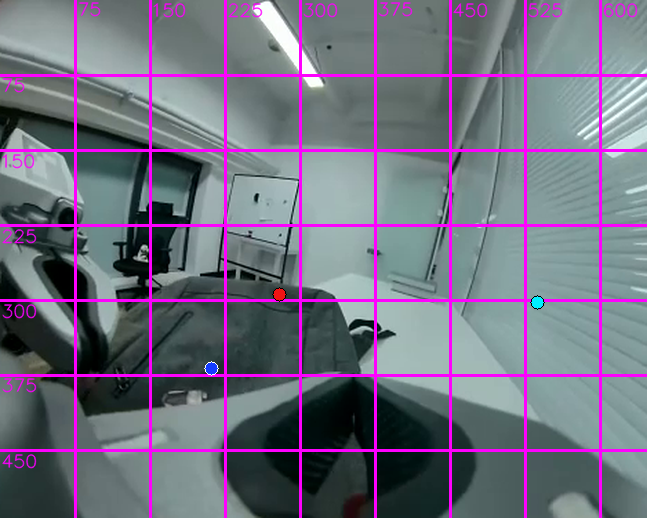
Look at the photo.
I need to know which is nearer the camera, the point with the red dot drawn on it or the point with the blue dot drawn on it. the point with the blue dot drawn on it
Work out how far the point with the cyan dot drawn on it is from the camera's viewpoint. 0.31 m
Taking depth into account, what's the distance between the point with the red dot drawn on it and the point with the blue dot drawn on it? 0.17 m
